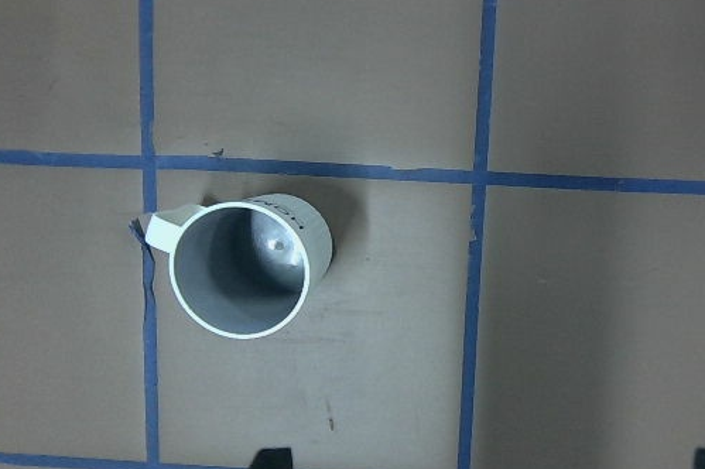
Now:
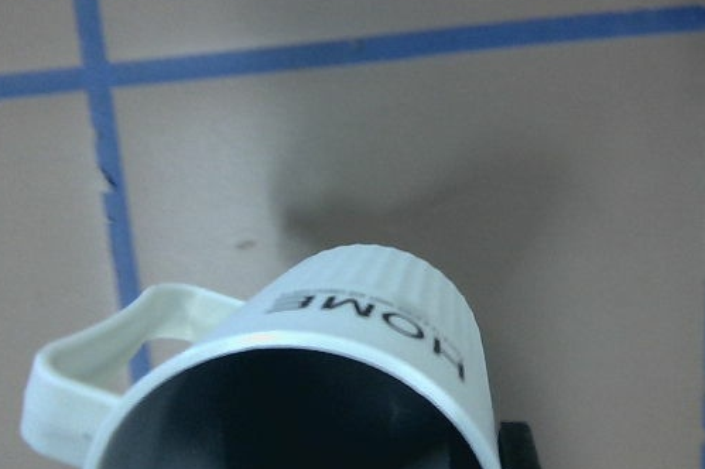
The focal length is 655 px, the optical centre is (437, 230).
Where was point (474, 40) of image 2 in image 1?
[681, 191]
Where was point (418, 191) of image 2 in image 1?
[639, 267]
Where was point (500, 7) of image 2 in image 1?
[698, 177]
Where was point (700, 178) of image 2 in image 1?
out of view
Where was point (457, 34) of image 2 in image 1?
[673, 188]
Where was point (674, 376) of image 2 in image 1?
out of view
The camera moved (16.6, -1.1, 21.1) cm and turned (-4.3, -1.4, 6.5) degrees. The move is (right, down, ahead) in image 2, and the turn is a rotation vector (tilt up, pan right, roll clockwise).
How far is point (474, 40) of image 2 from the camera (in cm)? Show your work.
Same point in image 1: (681, 191)
Lens distortion: small
Corrected for the turn = (681, 191) rotated by (4.3, 1.4, -6.5) degrees = (693, 112)
Disparity in x = 693 - 474 = 219 px
Pixels from centre = 693 - 437 = 256 px
Depth = (focal length · move right - pixels from centre · move ahead) / disparity = (655 · 16.6 - 256 · 21.1) / 219 = (10873 - 5401.6) / 219 = 5471.4 / 219 = 25.0 cm
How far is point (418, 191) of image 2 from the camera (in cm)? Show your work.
Same point in image 1: (639, 267)
Lens distortion: small
Corrected for the turn = (639, 267) rotated by (4.3, 1.4, -6.5) degrees = (657, 194)
Disparity in x = 657 - 418 = 239 px
Pixels from centre = 657 - 437 = 220 px
Depth = (focal length · move right - pixels from centre · move ahead) / disparity = (655 · 16.6 - 220 · 21.1) / 239 = (10873 - 4642) / 239 = 6231 / 239 = 26.1 cm
